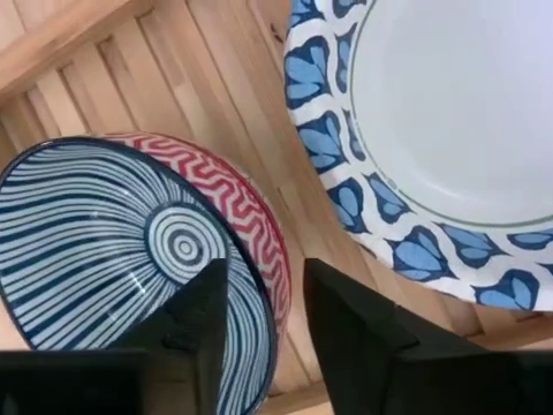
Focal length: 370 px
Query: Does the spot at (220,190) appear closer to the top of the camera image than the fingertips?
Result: yes
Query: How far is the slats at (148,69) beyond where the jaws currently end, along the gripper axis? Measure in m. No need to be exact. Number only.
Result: 0.10
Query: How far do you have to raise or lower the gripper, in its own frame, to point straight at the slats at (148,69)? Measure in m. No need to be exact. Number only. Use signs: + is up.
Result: 0.06
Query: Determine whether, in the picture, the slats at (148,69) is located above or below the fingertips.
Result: above
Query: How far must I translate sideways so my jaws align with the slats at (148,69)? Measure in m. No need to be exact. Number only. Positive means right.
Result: -0.05
